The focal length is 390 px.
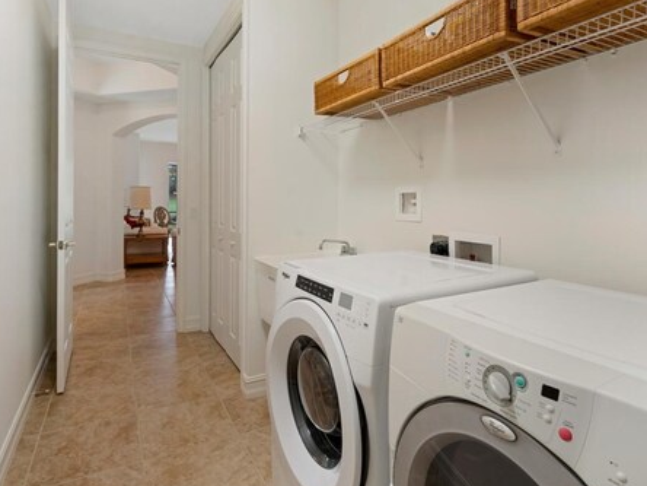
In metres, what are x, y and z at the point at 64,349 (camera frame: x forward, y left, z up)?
(2.30, 1.50, -0.61)

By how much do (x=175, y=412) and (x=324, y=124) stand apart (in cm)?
181

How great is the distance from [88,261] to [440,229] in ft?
16.5

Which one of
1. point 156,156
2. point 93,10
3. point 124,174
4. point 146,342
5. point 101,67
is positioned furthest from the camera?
point 156,156

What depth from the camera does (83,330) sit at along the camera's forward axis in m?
3.41

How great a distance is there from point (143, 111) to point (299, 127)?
12.6 ft

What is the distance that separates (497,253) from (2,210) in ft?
6.69

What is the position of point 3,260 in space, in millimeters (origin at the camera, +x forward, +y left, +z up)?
(1681, 1372, -72)

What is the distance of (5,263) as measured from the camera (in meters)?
1.70

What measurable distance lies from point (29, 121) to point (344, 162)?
182cm

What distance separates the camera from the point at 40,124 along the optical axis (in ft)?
8.23

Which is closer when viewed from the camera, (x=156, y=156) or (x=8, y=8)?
(x=8, y=8)

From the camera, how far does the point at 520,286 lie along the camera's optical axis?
1.07m

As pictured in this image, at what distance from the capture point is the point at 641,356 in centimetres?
61

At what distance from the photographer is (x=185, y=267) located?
3.36 m

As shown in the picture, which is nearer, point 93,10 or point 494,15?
point 494,15

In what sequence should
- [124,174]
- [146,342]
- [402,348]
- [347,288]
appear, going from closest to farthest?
1. [402,348]
2. [347,288]
3. [146,342]
4. [124,174]

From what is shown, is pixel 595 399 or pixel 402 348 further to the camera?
pixel 402 348

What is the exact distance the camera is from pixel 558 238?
128cm

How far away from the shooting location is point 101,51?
2985mm

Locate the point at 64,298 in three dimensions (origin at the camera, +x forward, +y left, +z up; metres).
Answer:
(2.25, 1.48, -0.31)

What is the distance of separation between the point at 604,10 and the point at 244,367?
7.22ft

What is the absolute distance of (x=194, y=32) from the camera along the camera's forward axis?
2.98 metres
